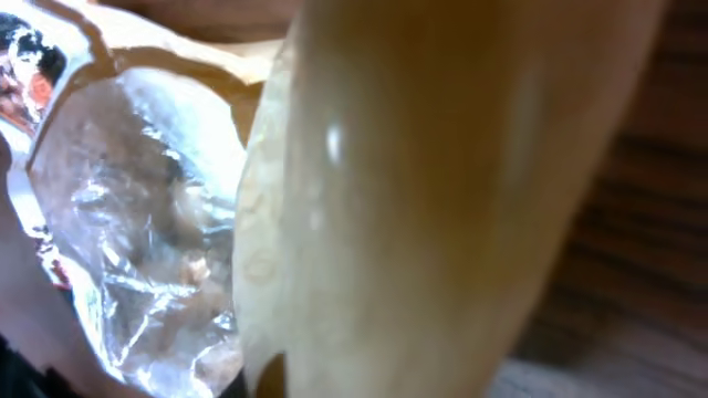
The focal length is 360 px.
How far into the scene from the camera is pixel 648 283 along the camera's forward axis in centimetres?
6.3

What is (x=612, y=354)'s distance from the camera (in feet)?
0.234

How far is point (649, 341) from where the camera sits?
0.219 feet

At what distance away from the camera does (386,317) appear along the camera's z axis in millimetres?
87

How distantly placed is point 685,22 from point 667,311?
48mm

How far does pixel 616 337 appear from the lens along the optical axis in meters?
0.070

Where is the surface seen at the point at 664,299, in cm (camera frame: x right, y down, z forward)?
(5.5, 1.8, 6.3)

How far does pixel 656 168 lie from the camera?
0.187 feet

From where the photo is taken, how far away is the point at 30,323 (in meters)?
0.371

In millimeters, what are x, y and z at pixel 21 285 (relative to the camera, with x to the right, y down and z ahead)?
(-304, 82, 328)

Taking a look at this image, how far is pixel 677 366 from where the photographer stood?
0.217 feet

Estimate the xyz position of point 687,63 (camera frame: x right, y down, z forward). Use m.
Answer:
(0.048, -0.019, 0.051)

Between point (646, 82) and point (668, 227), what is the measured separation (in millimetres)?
24

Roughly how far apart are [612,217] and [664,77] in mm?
24

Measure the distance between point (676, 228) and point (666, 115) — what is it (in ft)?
0.062

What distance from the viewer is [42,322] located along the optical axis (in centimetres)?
34.0
